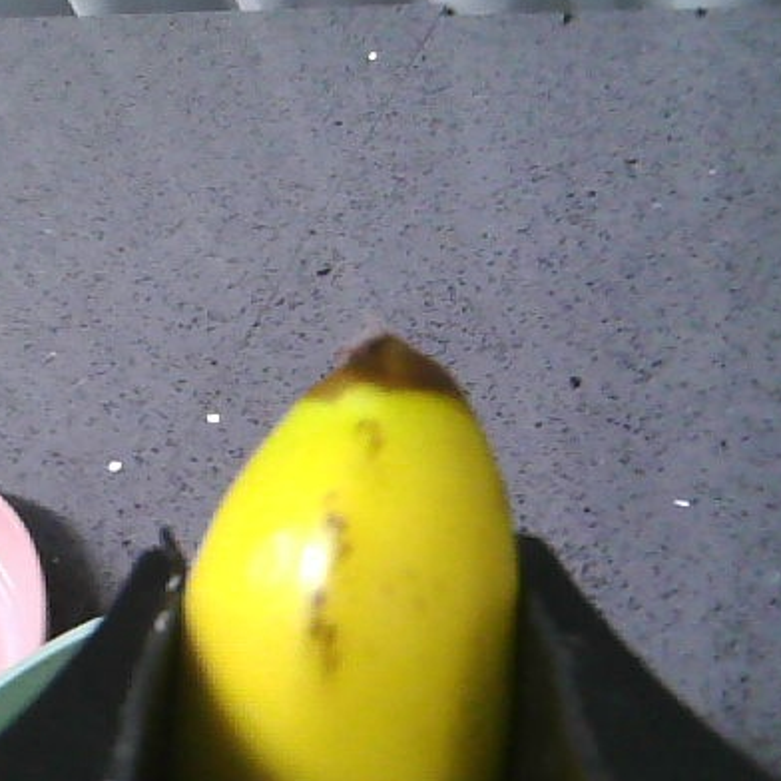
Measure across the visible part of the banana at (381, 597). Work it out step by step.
True span ≈ 3.4 cm
Edge pixels: (187, 583), (515, 607)
Span in pixels = √((515 - 187)² + (607 - 583)²) = 329 px
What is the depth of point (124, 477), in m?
0.391
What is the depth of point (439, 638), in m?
0.091
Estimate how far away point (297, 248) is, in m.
0.451
